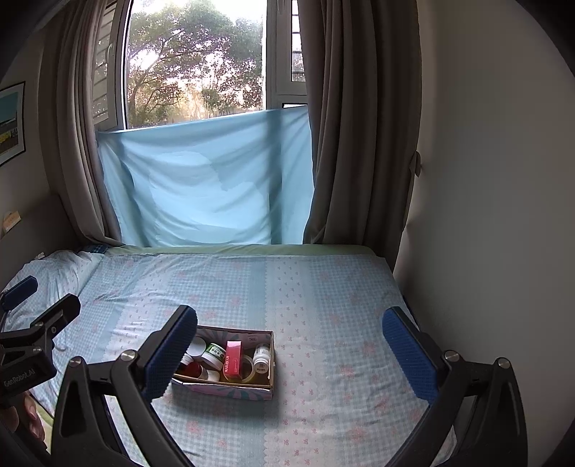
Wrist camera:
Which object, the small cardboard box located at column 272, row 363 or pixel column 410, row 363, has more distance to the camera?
The small cardboard box located at column 272, row 363.
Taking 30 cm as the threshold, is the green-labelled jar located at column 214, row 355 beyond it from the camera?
Yes.
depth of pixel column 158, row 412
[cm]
40.5 cm.
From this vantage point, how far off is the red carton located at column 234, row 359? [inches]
20.3 in.
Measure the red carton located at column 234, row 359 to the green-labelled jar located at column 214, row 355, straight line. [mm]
67 mm.
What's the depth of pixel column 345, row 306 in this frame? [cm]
75.3 cm.
